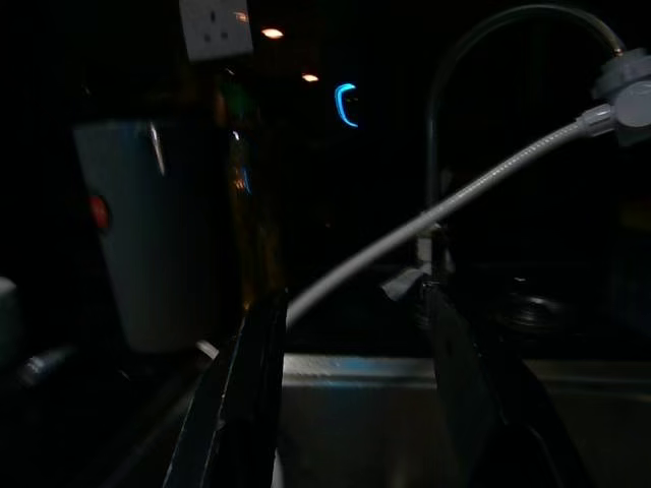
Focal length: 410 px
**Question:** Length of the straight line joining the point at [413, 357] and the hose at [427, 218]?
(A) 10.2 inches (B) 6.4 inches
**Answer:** (B) 6.4 inches

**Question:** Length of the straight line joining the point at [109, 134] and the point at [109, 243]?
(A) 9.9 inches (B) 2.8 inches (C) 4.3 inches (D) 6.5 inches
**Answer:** (C) 4.3 inches

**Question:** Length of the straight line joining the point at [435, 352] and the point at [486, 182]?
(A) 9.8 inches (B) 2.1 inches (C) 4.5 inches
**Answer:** (A) 9.8 inches

